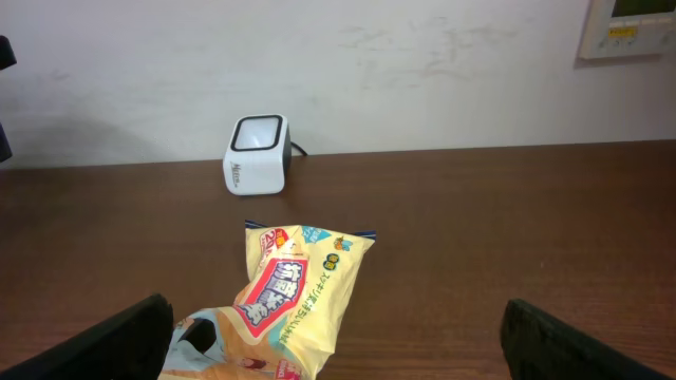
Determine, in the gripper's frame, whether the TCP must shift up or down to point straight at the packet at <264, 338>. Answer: Down.
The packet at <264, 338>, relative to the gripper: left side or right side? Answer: Left.
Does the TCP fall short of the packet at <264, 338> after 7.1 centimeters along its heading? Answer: Yep.
